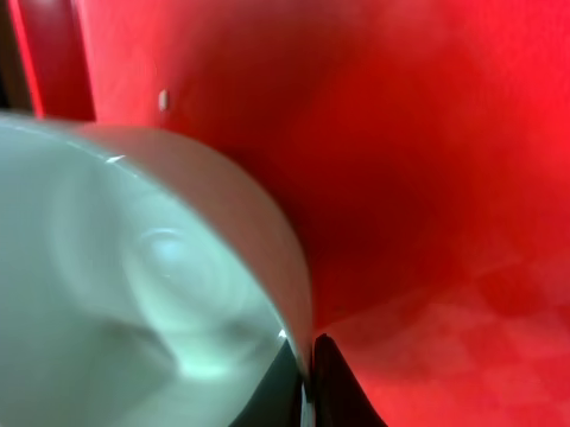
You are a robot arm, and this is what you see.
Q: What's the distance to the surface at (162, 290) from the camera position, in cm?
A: 14.7
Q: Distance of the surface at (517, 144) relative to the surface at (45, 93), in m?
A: 0.153
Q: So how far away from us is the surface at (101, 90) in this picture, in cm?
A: 14.7
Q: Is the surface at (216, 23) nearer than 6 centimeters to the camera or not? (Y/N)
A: N
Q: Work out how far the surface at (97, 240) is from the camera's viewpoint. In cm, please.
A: 14.0
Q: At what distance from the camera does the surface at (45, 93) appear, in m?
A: 0.143
